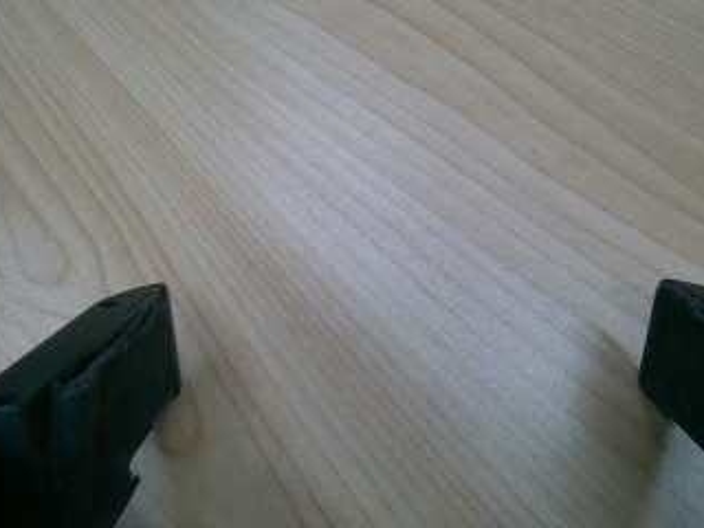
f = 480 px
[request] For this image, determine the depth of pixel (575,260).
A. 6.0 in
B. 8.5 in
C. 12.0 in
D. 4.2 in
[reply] D.
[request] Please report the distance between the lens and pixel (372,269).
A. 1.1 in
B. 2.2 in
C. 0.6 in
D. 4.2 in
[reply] D.
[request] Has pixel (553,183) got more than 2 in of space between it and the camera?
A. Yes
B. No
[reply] A.
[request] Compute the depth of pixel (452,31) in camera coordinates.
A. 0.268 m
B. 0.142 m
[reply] B.
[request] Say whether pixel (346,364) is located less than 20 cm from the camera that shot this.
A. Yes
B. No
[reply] A.
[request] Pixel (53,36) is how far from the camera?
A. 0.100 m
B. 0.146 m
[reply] B.
